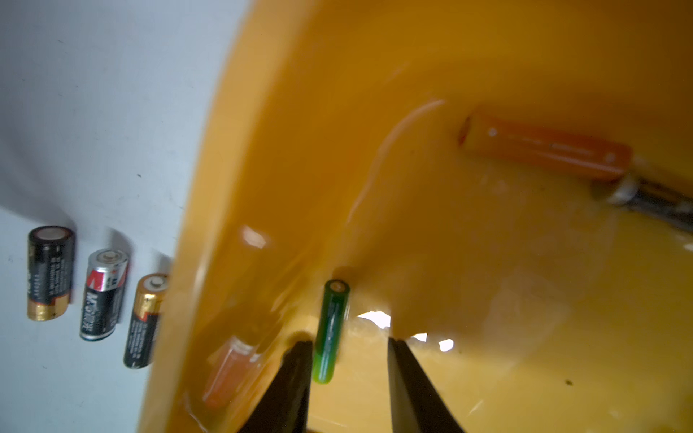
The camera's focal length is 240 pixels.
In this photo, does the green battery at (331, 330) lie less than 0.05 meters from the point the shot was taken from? No.
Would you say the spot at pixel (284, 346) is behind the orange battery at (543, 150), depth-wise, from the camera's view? Yes.
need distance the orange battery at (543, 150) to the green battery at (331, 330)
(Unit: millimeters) About 94 millimeters.
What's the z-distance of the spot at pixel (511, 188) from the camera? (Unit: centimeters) About 8.3 centimeters.
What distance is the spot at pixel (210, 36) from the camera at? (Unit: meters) About 0.083 meters.
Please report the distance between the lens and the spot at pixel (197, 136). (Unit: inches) About 3.7 inches.
